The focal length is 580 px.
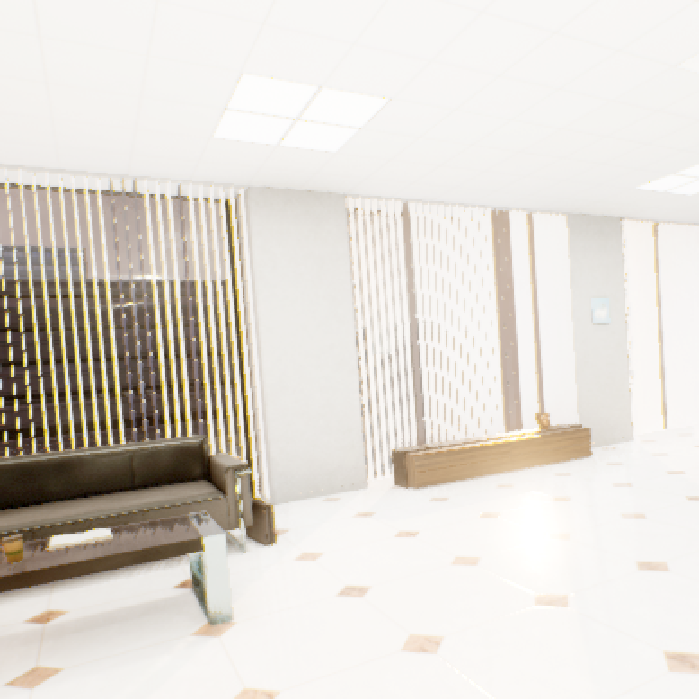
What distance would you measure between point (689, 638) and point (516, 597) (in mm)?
819

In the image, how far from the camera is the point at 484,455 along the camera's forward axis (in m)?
5.87

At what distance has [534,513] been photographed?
14.1 ft

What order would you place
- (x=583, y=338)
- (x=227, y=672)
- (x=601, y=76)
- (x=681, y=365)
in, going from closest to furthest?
1. (x=227, y=672)
2. (x=601, y=76)
3. (x=583, y=338)
4. (x=681, y=365)

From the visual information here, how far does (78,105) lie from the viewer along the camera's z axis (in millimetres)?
3932

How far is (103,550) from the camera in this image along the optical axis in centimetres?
278

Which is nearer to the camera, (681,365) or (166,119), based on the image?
(166,119)

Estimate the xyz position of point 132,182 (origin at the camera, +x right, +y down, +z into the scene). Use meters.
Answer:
(-1.87, -1.43, 5.39)

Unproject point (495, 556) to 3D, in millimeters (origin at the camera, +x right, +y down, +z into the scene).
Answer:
(916, 1298, 3423)

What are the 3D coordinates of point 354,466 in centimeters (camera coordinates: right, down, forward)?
(8, 122, 584)

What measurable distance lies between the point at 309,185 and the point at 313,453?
258 cm

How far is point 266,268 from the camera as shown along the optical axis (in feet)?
18.5

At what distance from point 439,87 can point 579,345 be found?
173 inches

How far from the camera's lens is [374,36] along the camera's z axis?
3.25m

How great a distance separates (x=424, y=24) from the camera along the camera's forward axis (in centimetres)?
315

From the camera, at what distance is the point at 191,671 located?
2.40 meters

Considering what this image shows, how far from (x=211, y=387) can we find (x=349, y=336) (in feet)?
189

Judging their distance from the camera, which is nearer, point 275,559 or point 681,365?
point 275,559

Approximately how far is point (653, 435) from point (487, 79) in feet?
19.6

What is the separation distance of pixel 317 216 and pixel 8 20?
3116 millimetres

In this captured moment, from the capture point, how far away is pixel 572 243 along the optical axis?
7199 mm

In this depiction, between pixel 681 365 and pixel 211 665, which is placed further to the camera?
pixel 681 365

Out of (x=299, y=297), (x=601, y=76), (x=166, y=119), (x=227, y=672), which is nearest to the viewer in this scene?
(x=227, y=672)
